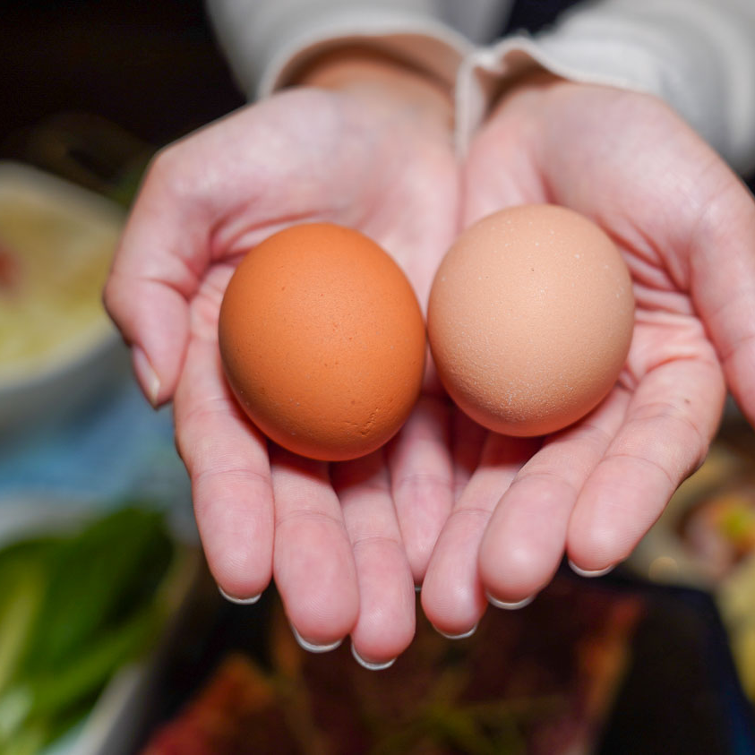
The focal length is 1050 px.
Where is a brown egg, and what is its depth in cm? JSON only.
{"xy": [323, 340], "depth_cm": 22.8}
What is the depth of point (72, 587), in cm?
31.0
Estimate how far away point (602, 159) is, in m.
0.257
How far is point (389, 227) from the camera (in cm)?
28.5
